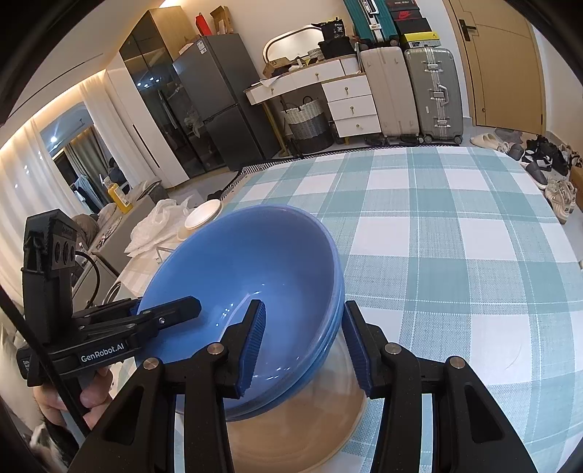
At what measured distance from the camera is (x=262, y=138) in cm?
206.6

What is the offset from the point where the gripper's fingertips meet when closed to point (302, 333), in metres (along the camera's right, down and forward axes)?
(-0.001, 0.023, 0.026)

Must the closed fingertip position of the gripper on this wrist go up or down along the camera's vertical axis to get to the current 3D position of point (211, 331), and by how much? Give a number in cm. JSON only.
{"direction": "down", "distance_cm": 3.6}

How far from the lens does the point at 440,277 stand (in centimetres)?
22.9

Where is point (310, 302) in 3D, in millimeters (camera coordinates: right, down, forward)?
(6, 37, 160)

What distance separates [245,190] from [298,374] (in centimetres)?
57.4

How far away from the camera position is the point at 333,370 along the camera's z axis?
0.608 ft

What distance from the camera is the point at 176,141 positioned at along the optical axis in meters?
2.438

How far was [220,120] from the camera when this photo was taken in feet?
6.358

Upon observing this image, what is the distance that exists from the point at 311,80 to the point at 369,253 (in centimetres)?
180.8

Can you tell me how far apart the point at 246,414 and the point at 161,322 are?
3.91 inches

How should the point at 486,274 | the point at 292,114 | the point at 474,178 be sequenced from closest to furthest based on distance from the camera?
1. the point at 486,274
2. the point at 474,178
3. the point at 292,114

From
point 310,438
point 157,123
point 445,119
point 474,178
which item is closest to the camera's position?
point 310,438

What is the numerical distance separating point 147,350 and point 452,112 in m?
2.001

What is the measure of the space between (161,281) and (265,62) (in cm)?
253.3

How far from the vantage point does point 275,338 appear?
0.166m

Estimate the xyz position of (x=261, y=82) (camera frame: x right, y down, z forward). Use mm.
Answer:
(-356, -1489, 1532)

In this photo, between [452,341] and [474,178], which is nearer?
[452,341]

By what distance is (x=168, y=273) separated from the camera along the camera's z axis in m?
0.171

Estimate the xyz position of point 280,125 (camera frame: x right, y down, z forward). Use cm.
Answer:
(-22.5, -131.9, 206.9)

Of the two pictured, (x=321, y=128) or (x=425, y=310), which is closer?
(x=425, y=310)

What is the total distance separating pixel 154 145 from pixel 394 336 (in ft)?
12.031

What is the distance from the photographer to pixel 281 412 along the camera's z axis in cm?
17.5

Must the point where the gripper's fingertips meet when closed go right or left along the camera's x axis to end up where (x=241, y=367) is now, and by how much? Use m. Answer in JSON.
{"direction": "left", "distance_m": 0.022}

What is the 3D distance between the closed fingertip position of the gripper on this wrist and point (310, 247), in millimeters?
50

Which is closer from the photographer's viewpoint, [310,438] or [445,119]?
[310,438]

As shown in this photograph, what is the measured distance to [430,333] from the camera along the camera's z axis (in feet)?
0.632
